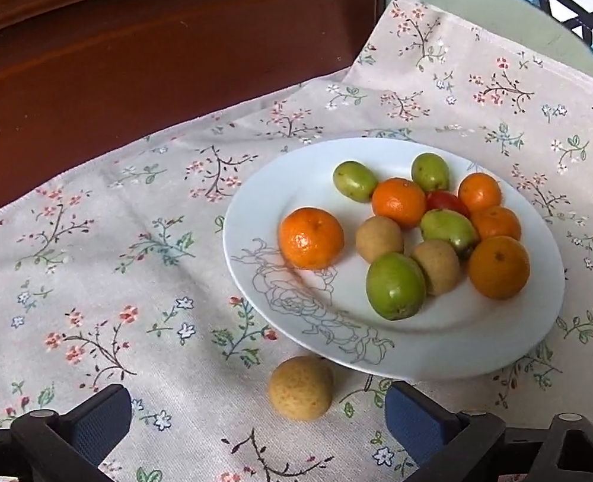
[request] Give me the depth of the brown fruit at x=301, y=387. Roughly is fine.
[reply] About 0.17 m from the camera.
[request] closer one? point x=297, y=174 / point x=249, y=51
[reply] Point x=297, y=174 is closest.
[request] Is point x=443, y=369 at less than 0.076 m from the camera?
[reply] no
[request] What's the distance from my viewpoint to point x=224, y=189? Roughly is fine.
[reply] Roughly 0.31 m from the viewpoint.
[request] Point x=273, y=253 vs point x=327, y=377: how much deeper into the scene is the first? Roughly is fine.
[reply] It's 0.07 m farther away.
[request] How far is point x=516, y=48 from where the picture was taken? Roughly is fine.
[reply] Depth: 0.32 m.
[request] Distance, the brown fruit at x=301, y=387 to point x=273, y=253? Roughly is fine.
[reply] Roughly 0.09 m.
